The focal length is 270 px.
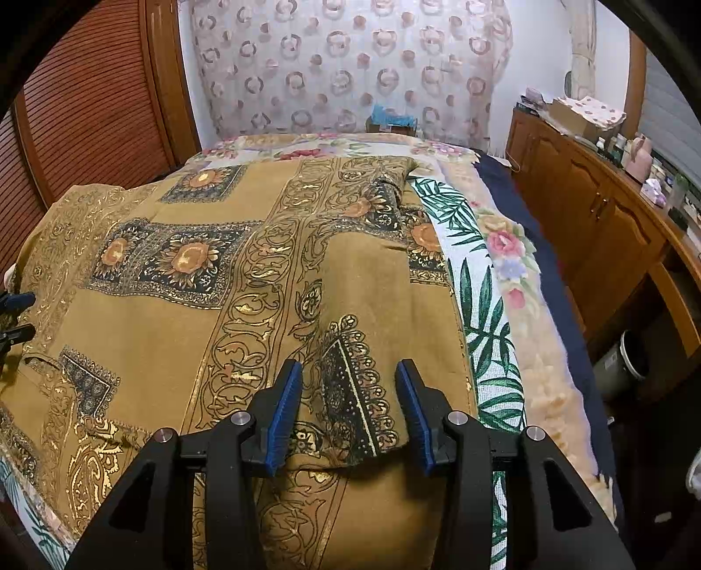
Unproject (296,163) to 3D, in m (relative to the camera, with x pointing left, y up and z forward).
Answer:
(0.060, 0.152, 0.278)

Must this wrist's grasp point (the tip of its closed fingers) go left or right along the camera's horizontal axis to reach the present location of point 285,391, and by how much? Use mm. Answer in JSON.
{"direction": "left", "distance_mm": 24}

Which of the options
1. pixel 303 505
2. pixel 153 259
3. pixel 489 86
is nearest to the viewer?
pixel 303 505

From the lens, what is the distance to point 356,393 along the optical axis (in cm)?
9.9

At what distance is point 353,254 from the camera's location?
0.491 feet

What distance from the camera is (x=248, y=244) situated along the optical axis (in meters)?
0.19

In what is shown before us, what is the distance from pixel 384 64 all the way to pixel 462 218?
1.82 metres

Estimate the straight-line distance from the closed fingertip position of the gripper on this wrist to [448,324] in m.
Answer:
0.06

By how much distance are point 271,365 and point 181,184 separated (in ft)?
0.94

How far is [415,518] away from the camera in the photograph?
8.2 cm

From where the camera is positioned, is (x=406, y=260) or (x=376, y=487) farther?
(x=406, y=260)

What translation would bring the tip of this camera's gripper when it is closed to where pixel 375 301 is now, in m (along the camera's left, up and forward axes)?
(-0.011, 0.035, 0.002)

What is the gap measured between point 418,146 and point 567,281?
3.102 ft

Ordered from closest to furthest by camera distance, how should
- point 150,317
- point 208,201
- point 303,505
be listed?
point 303,505 → point 150,317 → point 208,201

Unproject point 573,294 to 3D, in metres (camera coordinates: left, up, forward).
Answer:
(-1.023, 0.019, 0.940)

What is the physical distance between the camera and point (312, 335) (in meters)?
0.14

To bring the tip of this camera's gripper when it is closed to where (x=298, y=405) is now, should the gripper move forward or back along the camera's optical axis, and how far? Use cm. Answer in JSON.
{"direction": "back", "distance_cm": 2.8}

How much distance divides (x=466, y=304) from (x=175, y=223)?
0.26 metres

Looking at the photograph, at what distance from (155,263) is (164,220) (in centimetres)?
7.2

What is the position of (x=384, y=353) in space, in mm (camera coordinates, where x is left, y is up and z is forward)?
(-15, -23, 113)

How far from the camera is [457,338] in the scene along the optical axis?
0.442 ft

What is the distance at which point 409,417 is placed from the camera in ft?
0.29

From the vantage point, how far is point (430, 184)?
255 millimetres

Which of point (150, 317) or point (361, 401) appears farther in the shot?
point (150, 317)

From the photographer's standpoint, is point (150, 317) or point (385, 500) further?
point (150, 317)

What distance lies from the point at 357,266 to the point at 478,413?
0.10 metres

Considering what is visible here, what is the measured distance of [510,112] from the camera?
4.396 ft
